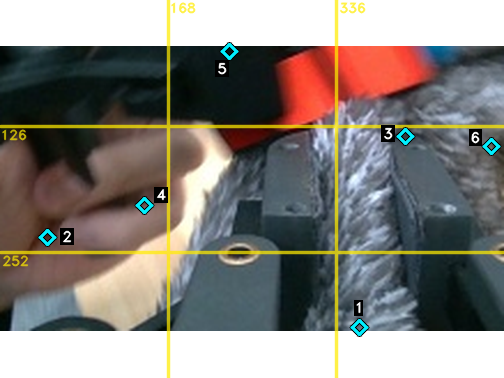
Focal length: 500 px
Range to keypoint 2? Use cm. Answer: 21.0
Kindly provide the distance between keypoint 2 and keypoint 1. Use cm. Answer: 16.3
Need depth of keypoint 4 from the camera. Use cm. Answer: 19.5
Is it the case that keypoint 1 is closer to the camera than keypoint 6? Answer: Yes
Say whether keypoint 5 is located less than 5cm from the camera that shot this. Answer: No
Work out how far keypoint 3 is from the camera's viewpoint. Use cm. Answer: 9.7
